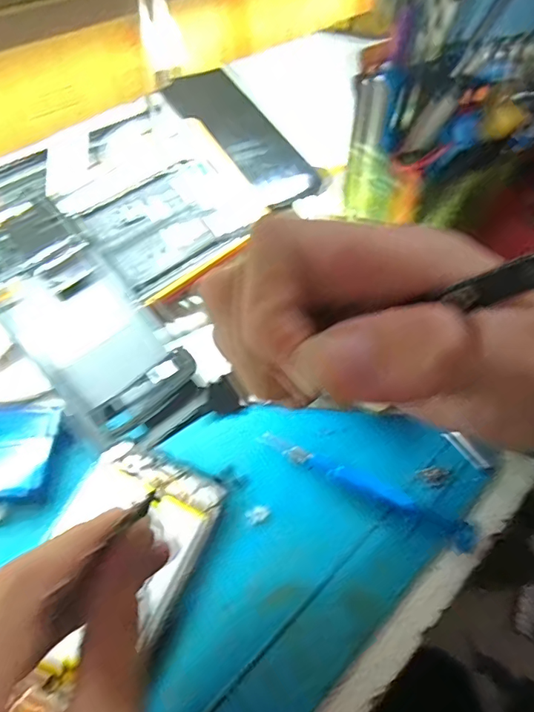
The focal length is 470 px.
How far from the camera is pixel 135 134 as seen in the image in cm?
35.7

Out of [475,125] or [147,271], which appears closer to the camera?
[475,125]

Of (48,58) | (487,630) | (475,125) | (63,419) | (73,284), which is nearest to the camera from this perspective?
(48,58)

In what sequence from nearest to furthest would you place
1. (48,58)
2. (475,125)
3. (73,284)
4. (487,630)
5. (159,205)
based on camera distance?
(48,58) < (475,125) < (73,284) < (159,205) < (487,630)

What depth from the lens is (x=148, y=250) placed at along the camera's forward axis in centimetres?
31.3

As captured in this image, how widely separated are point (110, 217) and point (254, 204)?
0.097 metres

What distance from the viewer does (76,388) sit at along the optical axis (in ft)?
0.898

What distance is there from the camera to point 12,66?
0.597 feet

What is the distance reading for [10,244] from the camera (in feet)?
0.942

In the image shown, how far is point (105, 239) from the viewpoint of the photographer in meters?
0.306

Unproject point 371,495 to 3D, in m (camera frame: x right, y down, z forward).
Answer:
(0.057, 0.076, 0.257)

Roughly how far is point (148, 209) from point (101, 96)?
0.361ft

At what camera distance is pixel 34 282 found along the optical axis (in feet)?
0.936

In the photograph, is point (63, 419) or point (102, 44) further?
point (63, 419)

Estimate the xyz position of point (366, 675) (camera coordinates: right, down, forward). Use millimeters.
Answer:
(46, 147, 218)

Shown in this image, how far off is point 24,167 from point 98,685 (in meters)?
0.343

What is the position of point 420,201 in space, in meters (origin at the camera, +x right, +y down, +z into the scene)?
(0.090, -0.090, 0.276)

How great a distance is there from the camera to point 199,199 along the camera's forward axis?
0.329 metres

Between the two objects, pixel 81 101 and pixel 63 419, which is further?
pixel 63 419

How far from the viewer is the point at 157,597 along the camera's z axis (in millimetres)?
213

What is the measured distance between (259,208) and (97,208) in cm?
10.9

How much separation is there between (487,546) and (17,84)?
1.015 feet
